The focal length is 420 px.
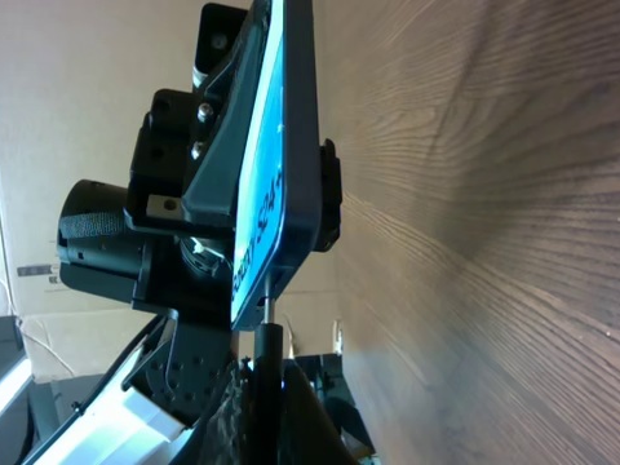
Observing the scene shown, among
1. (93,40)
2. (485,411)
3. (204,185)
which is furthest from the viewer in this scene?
(93,40)

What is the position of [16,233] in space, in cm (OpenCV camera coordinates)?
(-58.5, 0.2, 78.7)

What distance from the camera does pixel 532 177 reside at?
0.263 meters

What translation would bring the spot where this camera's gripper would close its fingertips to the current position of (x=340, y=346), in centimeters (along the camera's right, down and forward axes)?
(7.0, 20.6, 79.6)

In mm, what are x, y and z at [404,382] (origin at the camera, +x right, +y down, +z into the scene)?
(112, 180, 511)

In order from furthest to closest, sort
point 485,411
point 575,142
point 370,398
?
point 370,398 > point 485,411 > point 575,142

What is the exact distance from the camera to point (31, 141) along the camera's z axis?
0.765 meters

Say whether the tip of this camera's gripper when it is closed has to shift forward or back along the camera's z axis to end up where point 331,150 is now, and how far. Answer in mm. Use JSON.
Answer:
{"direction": "forward", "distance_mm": 133}

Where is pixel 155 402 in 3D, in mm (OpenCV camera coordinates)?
(-100, 111, 265)

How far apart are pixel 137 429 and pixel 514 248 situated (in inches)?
10.89

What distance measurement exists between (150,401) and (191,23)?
2.438 ft

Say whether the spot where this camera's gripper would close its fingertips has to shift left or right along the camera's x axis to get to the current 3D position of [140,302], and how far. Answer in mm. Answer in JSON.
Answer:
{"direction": "left", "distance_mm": 100}

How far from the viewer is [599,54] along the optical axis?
0.691ft

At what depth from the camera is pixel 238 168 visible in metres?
0.161

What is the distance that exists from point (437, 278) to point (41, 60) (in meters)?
0.799

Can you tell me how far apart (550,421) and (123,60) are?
0.841 meters

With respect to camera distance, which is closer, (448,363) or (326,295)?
(448,363)

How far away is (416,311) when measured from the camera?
0.460 meters

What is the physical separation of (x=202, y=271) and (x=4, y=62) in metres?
0.781

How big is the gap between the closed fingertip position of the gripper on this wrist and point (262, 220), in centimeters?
3.8

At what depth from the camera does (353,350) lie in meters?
0.772

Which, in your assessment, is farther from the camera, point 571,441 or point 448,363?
point 448,363

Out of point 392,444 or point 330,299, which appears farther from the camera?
point 330,299

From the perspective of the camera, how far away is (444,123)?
0.366 m

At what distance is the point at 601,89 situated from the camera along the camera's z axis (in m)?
0.211

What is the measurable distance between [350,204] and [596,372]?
19.48 inches

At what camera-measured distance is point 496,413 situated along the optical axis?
32.2cm
